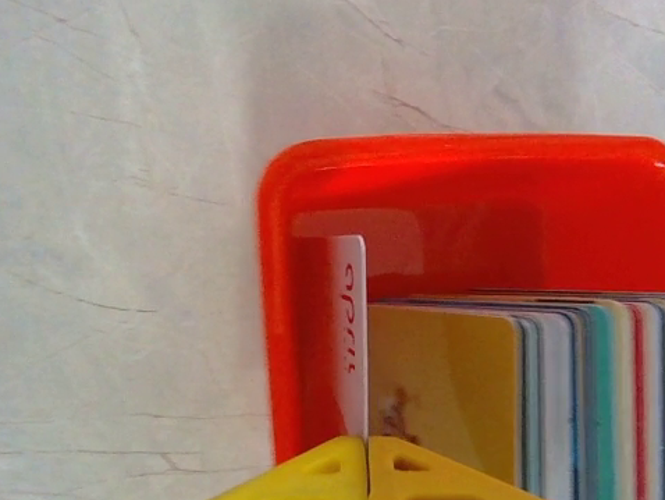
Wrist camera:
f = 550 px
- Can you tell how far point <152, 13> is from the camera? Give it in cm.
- approximately 13.1 cm
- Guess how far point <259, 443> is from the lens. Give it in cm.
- approximately 13.8 cm
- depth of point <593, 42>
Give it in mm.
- approximately 158 mm
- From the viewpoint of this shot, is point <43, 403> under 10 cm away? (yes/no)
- no
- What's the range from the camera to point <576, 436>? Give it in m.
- approximately 0.092 m
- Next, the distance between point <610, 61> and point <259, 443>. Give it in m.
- approximately 0.148 m
